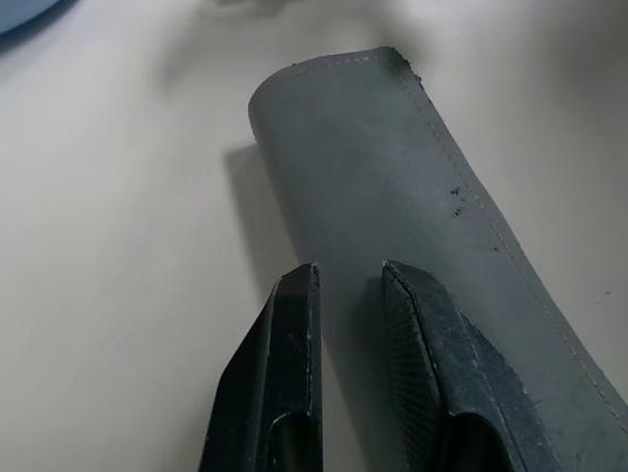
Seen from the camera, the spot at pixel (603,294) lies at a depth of 13 cm.
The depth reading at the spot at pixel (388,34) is 20 cm.
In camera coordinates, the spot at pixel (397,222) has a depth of 11 cm.
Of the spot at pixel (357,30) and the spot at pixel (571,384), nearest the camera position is the spot at pixel (571,384).
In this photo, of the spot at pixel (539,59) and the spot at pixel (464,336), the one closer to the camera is the spot at pixel (464,336).
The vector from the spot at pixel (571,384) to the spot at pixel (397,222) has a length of 5 cm.
